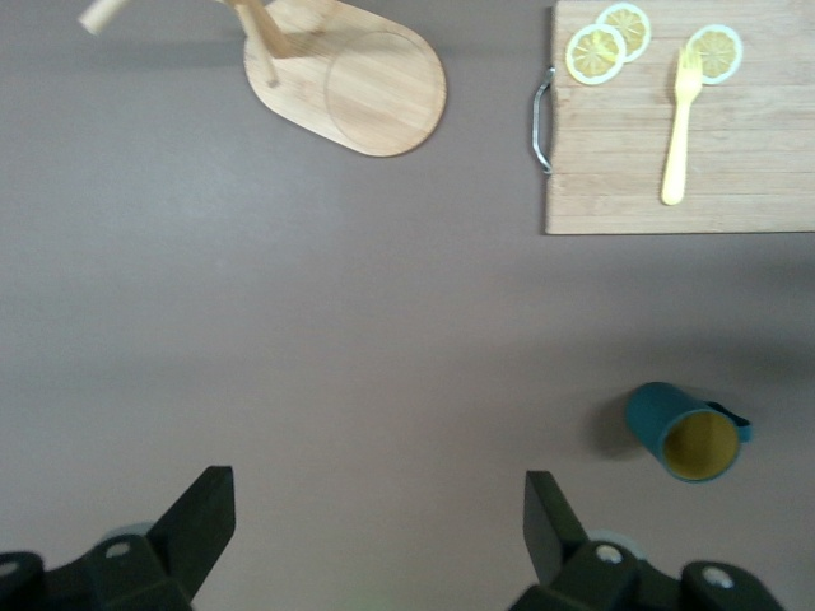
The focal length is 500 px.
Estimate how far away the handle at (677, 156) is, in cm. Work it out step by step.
True size: about 10.1 cm
Endpoints: (671, 203), (685, 105)
Size in pixels = sqrt((685 - 671)^2 + (203 - 105)^2) = 99 px
Depth = focal length * true size / size in pixels = 500 * 10.1 / 99 = 51.0 cm
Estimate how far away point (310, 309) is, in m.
0.576
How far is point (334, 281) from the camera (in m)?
0.570
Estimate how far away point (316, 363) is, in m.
0.587
